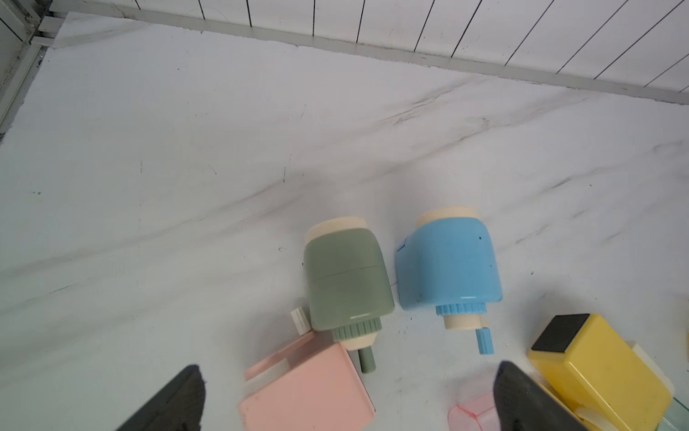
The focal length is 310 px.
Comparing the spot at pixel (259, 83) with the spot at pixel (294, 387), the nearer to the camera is the spot at pixel (294, 387).
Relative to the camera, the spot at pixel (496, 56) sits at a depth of 38.6 cm.
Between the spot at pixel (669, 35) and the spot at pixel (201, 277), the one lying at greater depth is the spot at pixel (669, 35).
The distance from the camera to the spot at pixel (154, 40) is 32.3 cm.
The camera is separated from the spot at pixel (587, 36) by 35.7 cm.
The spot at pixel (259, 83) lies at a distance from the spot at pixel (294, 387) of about 27.4 cm.
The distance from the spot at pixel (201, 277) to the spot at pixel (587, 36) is 48.1 cm.
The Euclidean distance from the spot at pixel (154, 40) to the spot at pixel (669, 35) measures 57.7 cm.
